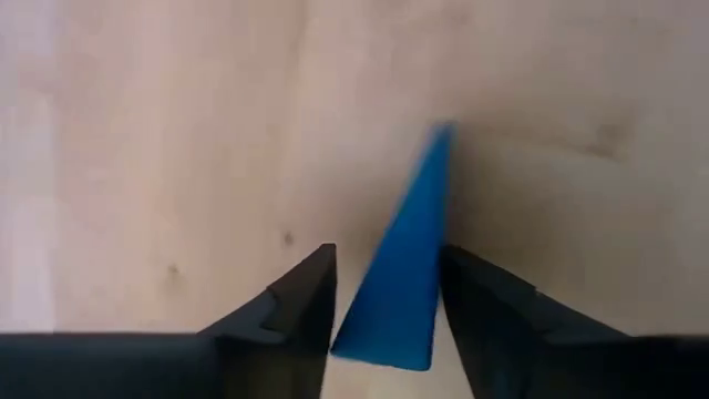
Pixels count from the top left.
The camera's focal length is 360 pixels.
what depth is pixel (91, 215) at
141 mm.
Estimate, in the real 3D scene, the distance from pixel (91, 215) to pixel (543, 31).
169 mm.
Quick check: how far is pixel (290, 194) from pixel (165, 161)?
49 mm.
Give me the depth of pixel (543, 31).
92 mm.
